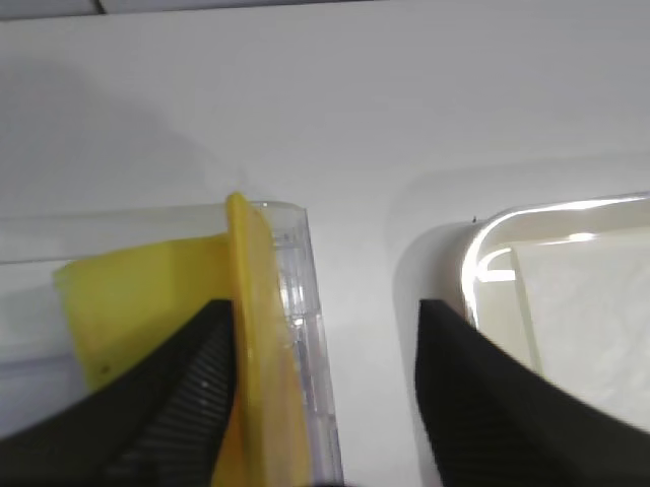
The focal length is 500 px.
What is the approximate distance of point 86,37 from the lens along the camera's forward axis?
215 millimetres

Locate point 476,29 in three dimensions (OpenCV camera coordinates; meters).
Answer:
(0.070, -0.089, 0.233)

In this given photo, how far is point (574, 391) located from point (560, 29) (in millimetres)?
163

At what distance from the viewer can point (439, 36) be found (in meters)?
0.231

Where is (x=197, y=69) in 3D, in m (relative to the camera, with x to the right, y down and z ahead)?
(-0.056, -0.065, 0.216)

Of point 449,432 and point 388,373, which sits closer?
point 449,432

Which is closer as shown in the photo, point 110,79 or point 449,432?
point 449,432

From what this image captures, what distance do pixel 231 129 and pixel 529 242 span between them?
0.136 m

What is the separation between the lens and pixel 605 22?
24.1cm

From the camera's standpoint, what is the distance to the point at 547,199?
8.65 inches

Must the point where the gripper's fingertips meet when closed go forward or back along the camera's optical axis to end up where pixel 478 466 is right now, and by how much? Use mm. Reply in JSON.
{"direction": "back", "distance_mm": 41}

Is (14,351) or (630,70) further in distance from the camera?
(630,70)

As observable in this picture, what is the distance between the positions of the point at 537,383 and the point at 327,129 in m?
0.155

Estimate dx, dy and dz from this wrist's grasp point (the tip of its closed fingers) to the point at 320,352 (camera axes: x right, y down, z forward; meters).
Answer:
(-0.003, 0.024, 0.076)

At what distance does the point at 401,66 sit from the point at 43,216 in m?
0.164

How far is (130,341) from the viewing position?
4.58 inches

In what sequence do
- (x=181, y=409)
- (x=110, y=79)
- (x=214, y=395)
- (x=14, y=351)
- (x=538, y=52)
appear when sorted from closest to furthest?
(x=181, y=409)
(x=214, y=395)
(x=14, y=351)
(x=110, y=79)
(x=538, y=52)

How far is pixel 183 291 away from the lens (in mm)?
124

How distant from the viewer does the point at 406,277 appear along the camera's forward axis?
207mm

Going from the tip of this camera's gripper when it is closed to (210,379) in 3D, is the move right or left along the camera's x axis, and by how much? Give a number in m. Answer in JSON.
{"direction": "left", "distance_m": 0.023}

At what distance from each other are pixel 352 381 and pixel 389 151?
3.84 inches

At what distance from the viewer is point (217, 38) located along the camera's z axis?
0.722 feet

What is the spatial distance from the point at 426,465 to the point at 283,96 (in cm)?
16.1

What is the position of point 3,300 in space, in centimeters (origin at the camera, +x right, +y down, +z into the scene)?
(-12.3, 3.1, 19.1)

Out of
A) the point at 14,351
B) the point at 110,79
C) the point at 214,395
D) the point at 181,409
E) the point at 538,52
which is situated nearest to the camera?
the point at 181,409

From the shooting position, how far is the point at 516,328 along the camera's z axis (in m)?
0.206

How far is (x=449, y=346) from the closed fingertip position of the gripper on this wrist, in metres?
0.035
